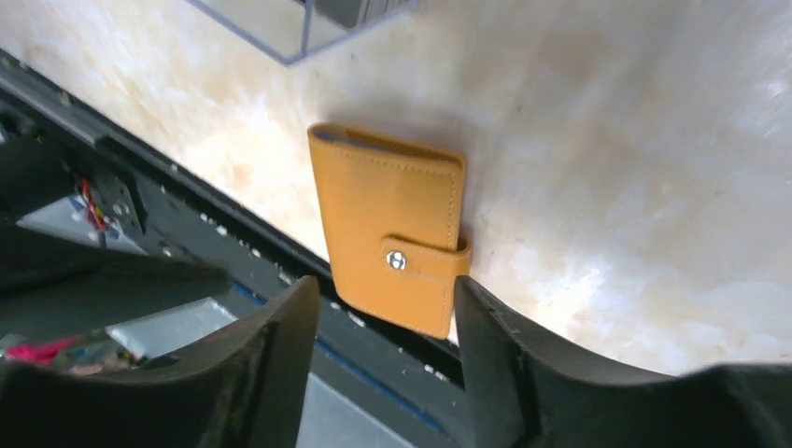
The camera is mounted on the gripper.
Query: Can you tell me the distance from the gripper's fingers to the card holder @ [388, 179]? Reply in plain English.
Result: The distance separating the card holder @ [388, 179] from the fingertips is 4.5 centimeters.
